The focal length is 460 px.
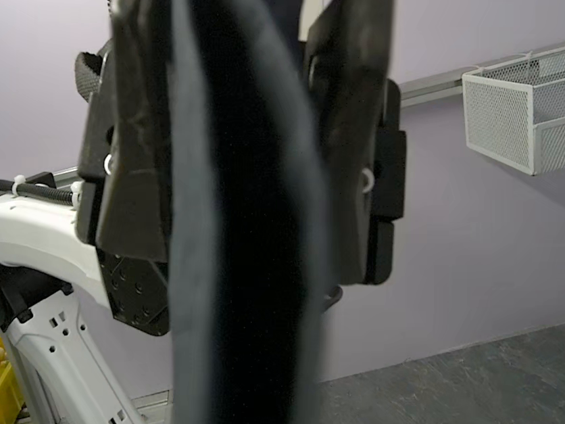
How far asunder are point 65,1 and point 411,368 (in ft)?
2.37

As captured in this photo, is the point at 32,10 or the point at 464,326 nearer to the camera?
the point at 32,10

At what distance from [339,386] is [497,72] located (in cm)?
49.1

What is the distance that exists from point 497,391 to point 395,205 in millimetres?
633

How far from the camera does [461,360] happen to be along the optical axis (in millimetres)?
748

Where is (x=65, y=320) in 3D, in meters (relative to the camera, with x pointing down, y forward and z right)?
(0.095, 0.410, -0.205)

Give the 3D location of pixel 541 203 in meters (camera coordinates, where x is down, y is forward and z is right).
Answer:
(-0.016, 0.776, 0.393)

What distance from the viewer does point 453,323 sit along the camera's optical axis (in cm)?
80.4

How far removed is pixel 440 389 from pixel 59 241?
0.58 meters

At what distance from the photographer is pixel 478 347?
772 mm

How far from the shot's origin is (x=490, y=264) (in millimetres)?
788

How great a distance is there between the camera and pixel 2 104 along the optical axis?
611mm

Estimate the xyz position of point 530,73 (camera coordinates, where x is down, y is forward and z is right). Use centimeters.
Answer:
(-18.7, 69.4, 34.4)

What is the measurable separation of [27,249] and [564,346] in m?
0.74

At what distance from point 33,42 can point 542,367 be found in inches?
33.02

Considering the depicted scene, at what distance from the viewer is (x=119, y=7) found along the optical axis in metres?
0.06

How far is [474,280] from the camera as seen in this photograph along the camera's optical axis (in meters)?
0.79

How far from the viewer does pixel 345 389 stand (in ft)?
2.40

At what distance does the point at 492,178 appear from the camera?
75.2 centimetres

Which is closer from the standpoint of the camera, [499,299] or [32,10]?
[32,10]
